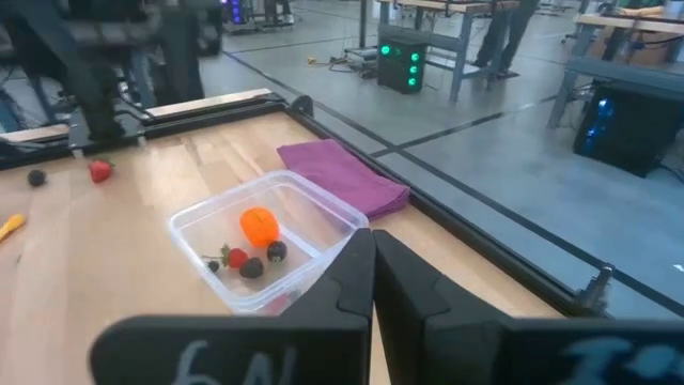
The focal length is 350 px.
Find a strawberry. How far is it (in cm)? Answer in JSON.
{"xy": [100, 167], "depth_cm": 56.4}
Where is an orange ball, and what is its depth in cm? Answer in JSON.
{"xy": [260, 229], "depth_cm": 40.8}
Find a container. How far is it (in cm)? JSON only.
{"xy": [319, 220], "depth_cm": 46.3}
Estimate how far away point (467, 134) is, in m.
2.752
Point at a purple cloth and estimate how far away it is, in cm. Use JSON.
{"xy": [316, 159], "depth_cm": 60.0}
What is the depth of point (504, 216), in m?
1.897
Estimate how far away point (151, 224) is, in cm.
47.6
